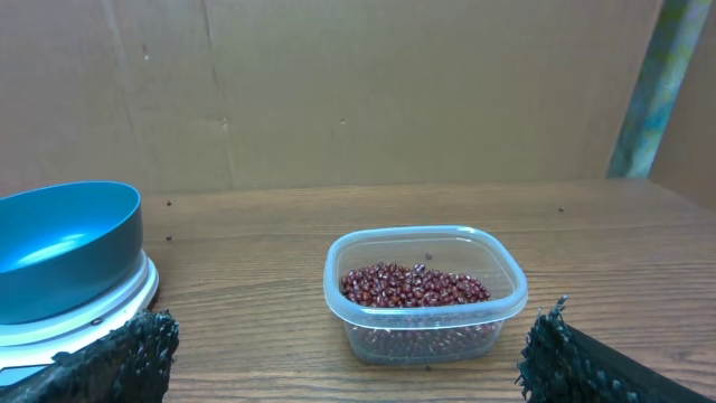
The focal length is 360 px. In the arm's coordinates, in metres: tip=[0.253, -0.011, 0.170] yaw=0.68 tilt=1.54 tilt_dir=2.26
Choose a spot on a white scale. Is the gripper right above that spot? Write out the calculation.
White scale: pixel (34, 340)
Going straight down, the gripper lands: below the image
Gap right in the image ~ -0.262 m
Gap up in the image ~ 0.134 m
Image right, in the arm's axes = (cos(yaw), sin(yaw)) = (cos(0.68), sin(0.68)) = (0.778, 0.629)
Image up, in the arm's axes = (-sin(yaw), cos(yaw)) = (-0.629, 0.778)
Move = gap right * image right + gap up * image up = -0.262 * (0.778, 0.629) + 0.134 * (-0.629, 0.778) = (-0.288, -0.061) m
Goal = tip + move = (0.253, -0.011) + (-0.288, -0.061) = (-0.035, -0.072) m
Distance to move = sqrt((-0.288)**2 + (-0.061)**2) = 0.294 m
Lined up (within 0.02 m)? 0.294 >= 0.02, so no
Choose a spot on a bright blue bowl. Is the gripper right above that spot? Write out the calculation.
Bright blue bowl: pixel (71, 224)
Going straight down, the gripper lands: below the image
Gap right in the image ~ -0.317 m
Gap up in the image ~ 0.267 m
Image right, in the arm's axes = (cos(yaw), sin(yaw)) = (cos(0.68), sin(0.68)) = (0.778, 0.629)
Image up, in the arm's axes = (-sin(yaw), cos(yaw)) = (-0.629, 0.778)
Move = gap right * image right + gap up * image up = -0.317 * (0.778, 0.629) + 0.267 * (-0.629, 0.778) = (-0.415, 0.008) m
Goal = tip + move = (0.253, -0.011) + (-0.415, 0.008) = (-0.162, -0.003) m
Distance to move = sqrt((-0.415)**2 + 0.008**2) = 0.415 m
Lined up (within 0.02 m)? 0.415 >= 0.02, so no
